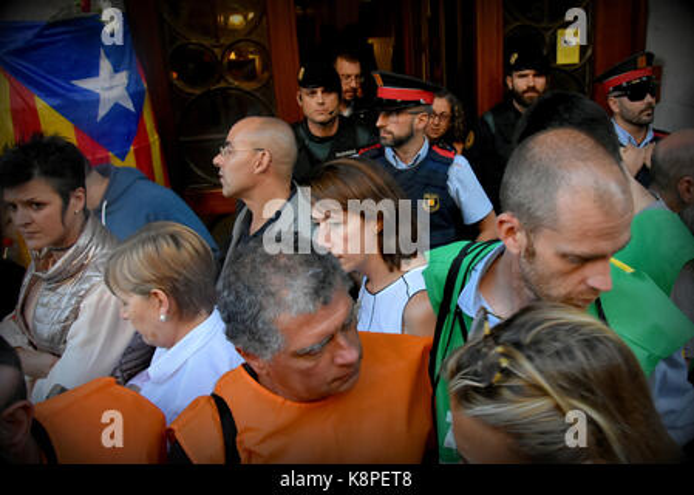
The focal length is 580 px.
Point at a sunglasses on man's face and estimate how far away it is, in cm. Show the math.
Position in the image: (639, 90)
Endpoints: (615, 95), (654, 87)
Apparent span = √((654 − 615)² + (95 − 87)²) = 40 px
Actual span ≈ 15.2 cm
Depth = focal length × actual span ÷ apparent span = 580 × 15.2 ÷ 40 = 220.4 cm
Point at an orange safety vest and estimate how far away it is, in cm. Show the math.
Position in the image: (323, 423)
Endpoints: (172, 438), (428, 398)
Apparent span = √((428 − 172)² + (438 − 398)²) = 259 px
Actual span ≈ 52.7 cm
Depth = focal length × actual span ÷ apparent span = 580 × 52.7 ÷ 259 = 118.0 cm
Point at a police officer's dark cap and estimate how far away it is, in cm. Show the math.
Position in the image: (401, 92)
Endpoints: (376, 90), (439, 90)
Apparent span = 439 − 376 = 63 px
Actual span ≈ 23.9 cm
Depth = focal length × actual span ÷ apparent span = 580 × 23.9 ÷ 63 = 220.0 cm
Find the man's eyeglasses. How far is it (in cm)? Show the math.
Position in the image: (232, 150)
Endpoints: (220, 149), (263, 149)
Apparent span = 263 − 220 = 43 px
Actual span ≈ 14.0 cm
Depth = focal length × actual span ÷ apparent span = 580 × 14.0 ÷ 43 = 188.8 cm
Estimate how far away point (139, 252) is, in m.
1.396
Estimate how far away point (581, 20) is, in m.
2.536
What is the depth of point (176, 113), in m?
2.603
